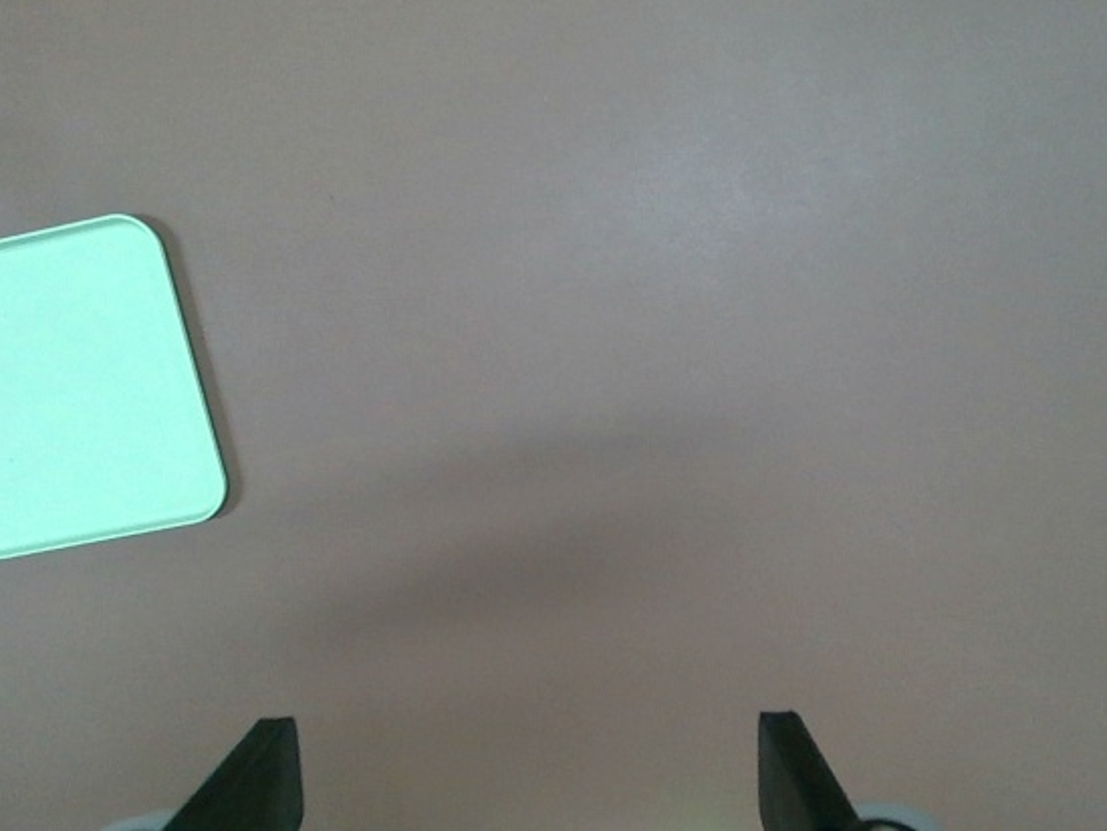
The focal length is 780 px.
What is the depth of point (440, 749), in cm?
71.7
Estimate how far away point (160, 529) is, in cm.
69.4
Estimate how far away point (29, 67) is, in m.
0.628
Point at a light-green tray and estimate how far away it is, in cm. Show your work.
Location: (73, 432)
Edge pixels: (25, 235), (82, 543)
Size in the image = √((82 − 25)² + (543 − 235)²) = 313 px
Actual size ≈ 27.0 cm
Distance = focal length × actual size / size in the image = 780 × 27.0 / 313 = 67.3 cm
